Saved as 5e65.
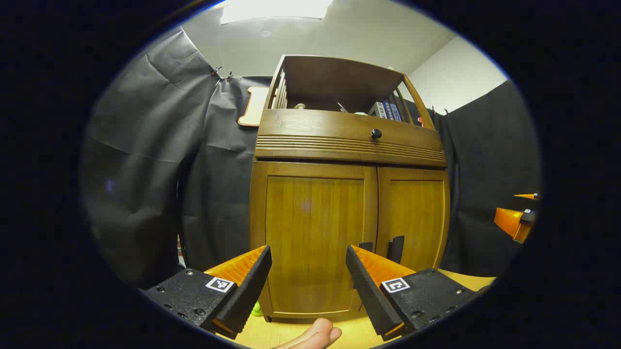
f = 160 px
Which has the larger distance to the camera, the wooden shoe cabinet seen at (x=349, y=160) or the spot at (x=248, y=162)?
spot at (x=248, y=162)
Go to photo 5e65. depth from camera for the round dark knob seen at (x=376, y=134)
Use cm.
32.8
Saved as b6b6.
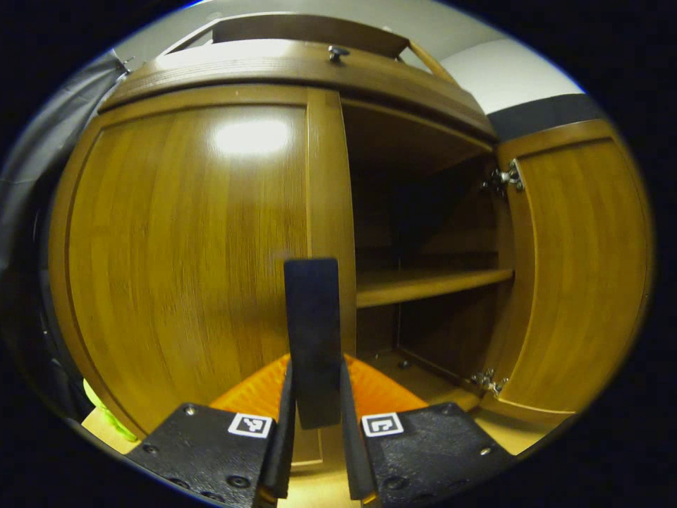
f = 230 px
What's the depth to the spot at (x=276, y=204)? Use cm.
14.7
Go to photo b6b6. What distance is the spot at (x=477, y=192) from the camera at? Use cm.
30.6
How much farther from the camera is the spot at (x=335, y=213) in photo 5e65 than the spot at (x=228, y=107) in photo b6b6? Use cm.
17.2
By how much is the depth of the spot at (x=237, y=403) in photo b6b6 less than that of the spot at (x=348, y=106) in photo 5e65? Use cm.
75.4
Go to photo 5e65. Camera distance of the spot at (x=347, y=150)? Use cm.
32.7
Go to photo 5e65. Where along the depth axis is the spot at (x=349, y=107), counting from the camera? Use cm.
82.1
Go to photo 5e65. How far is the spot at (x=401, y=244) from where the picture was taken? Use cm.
27.6
